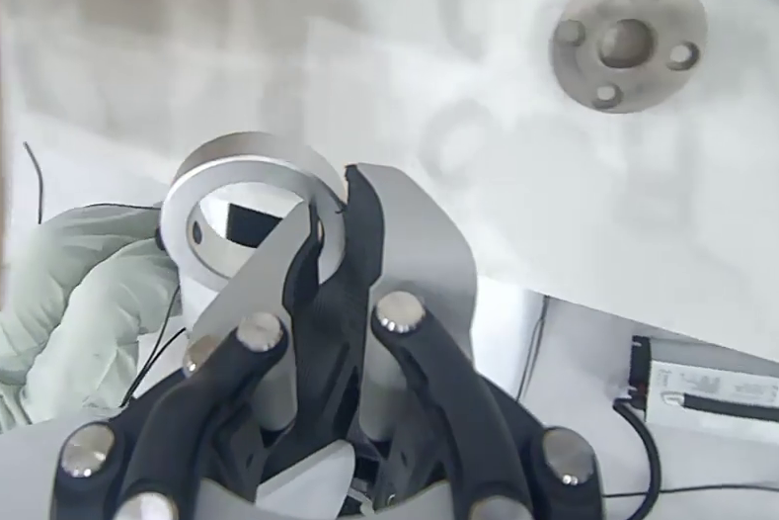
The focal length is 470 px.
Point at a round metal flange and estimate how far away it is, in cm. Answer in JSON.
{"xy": [628, 41], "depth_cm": 18.4}
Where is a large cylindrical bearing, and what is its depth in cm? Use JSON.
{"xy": [251, 157], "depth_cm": 11.5}
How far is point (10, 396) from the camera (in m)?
0.845
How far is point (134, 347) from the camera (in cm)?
83.7
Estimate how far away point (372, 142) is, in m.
0.286
